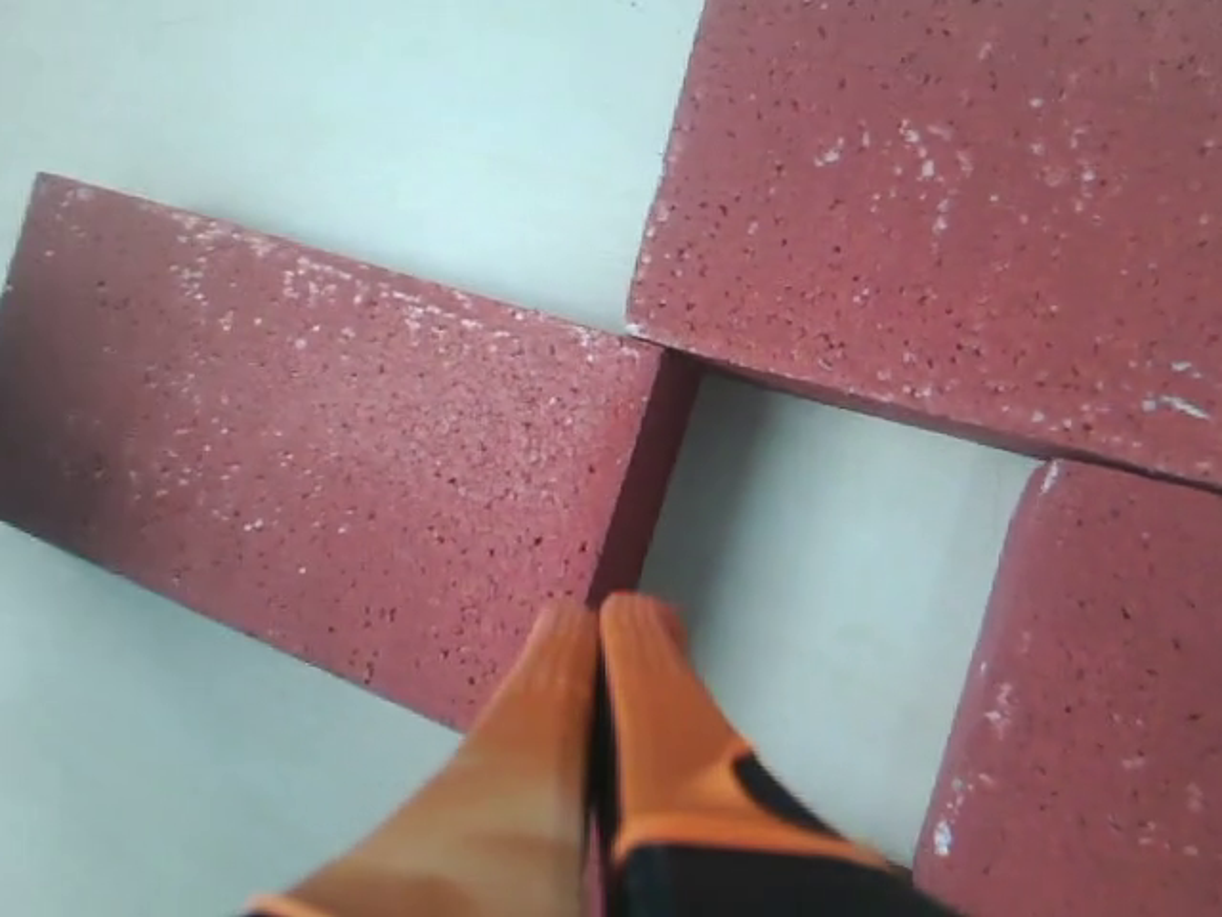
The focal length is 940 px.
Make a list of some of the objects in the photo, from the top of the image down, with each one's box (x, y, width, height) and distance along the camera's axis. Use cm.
- red brick: [630, 0, 592, 483], 22.8 cm
- red brick: [0, 176, 695, 550], 27.9 cm
- red brick: [915, 462, 307, 455], 21.3 cm

